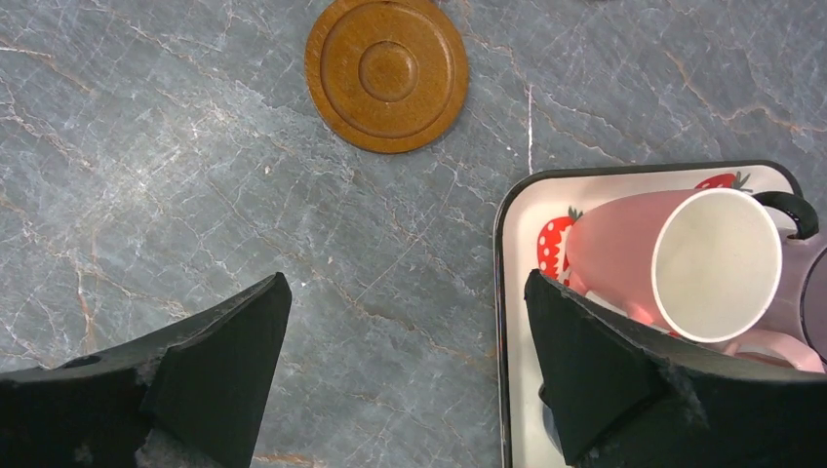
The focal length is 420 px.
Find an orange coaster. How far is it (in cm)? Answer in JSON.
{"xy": [386, 60], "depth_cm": 28.4}
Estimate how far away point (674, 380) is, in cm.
6.6
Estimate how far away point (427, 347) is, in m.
0.306
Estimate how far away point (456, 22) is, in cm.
29.6
